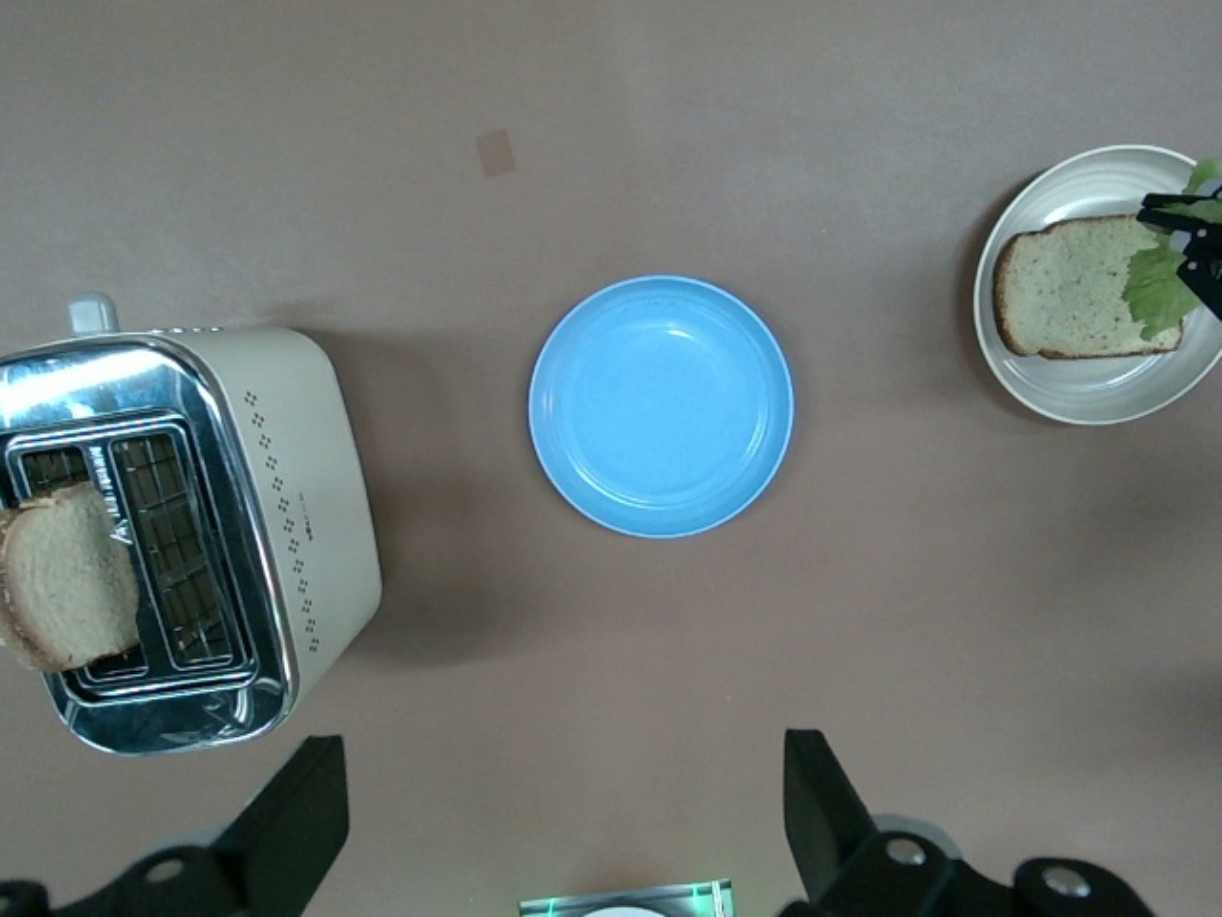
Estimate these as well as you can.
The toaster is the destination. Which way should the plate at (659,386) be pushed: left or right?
left
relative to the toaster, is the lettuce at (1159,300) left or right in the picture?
right
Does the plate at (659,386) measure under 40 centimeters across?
yes
